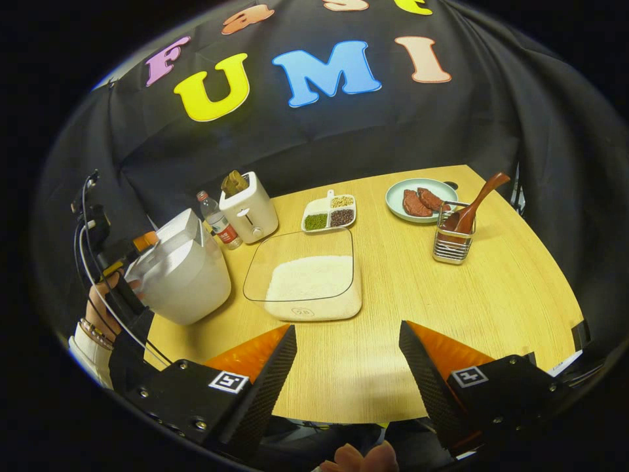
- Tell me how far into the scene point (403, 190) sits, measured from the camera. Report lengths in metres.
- About 0.577 m.
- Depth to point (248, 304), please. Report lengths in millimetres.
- About 466 mm.
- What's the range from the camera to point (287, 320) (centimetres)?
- About 38.8 cm.
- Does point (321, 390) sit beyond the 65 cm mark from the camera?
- No.
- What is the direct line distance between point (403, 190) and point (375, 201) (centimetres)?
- About 9.7 cm.
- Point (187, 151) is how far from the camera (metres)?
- About 0.689 m.
